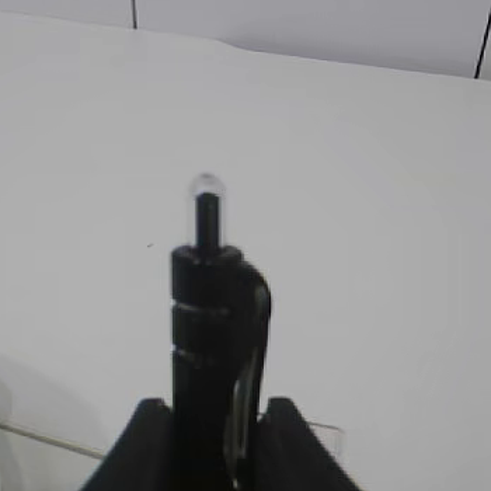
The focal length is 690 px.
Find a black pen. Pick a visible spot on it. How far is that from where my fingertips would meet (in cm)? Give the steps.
Where the fingertips would meet: pixel (210, 419), depth ≈ 12.1 cm
Black pen: pixel (212, 345), depth ≈ 10.5 cm
Ahead = object depth − fingertip depth = 10.5 − 12.1 = -1.6 cm
Right of the fingertips ≈ 0.0 cm
Down from the fingertips ≈ -1.5 cm
Total distance = √(ahead² + right² + down²) = √((-1.6)² + 0.0² + (-1.5)²) = 2.2 cm
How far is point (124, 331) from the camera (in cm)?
39.2
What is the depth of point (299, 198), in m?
0.52
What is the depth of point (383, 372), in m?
0.37
